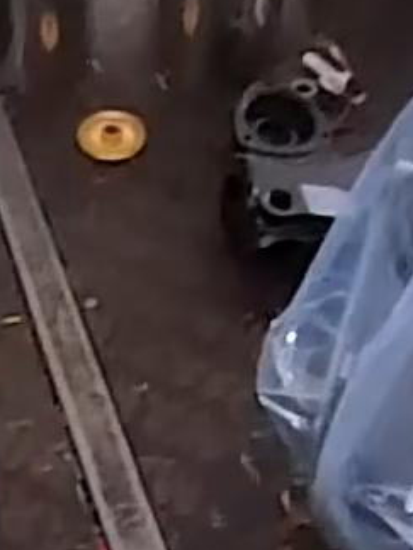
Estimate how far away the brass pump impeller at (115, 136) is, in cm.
101.8
